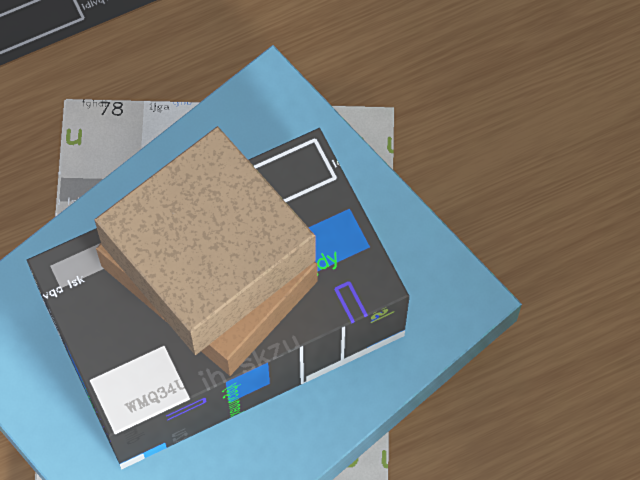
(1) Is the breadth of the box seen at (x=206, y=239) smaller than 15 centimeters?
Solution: yes
